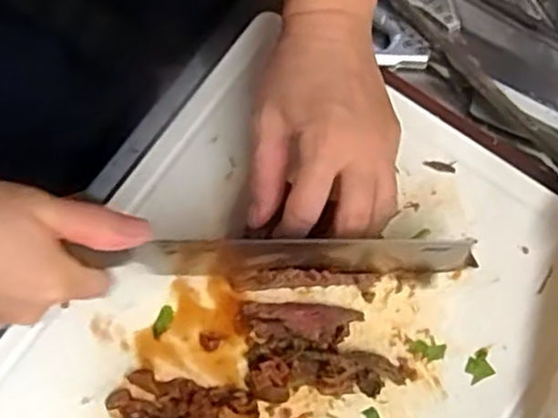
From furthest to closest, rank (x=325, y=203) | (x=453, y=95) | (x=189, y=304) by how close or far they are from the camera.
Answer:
(x=453, y=95) > (x=189, y=304) > (x=325, y=203)

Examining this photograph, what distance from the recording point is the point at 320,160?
0.381 metres

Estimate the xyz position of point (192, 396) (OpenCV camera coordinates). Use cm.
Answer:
(-5.0, 11.4, 42.6)

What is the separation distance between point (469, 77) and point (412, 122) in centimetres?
5.2

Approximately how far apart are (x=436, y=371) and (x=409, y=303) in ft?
0.147

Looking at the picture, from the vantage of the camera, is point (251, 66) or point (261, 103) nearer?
point (261, 103)

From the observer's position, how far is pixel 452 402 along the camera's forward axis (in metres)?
0.408

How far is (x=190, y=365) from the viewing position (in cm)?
43.7

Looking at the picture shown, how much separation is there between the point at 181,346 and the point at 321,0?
0.220 meters

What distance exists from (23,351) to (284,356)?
16.4 cm

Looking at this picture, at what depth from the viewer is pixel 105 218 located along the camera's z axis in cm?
37.0

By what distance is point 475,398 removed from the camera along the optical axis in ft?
1.337

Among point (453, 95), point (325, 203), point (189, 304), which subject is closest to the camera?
point (325, 203)

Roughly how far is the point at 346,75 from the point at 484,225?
0.131 m

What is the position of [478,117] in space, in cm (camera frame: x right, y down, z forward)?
(13.8, -6.3, 47.4)

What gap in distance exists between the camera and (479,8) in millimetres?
488

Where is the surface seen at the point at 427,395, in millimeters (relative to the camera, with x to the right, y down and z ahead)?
(91, 114, 411)

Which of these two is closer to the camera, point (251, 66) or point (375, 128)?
point (375, 128)

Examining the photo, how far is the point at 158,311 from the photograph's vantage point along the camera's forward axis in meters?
0.451

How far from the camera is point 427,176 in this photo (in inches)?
17.70

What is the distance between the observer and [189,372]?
1.429ft

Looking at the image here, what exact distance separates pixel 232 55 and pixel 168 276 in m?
0.156

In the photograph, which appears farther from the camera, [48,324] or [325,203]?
[48,324]
